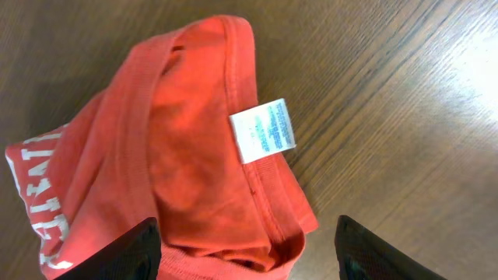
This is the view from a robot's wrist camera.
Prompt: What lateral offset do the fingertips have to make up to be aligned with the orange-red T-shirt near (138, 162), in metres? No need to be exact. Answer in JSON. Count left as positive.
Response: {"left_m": 0.07}

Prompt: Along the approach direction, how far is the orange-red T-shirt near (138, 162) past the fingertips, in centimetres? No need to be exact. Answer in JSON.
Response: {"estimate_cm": 7}

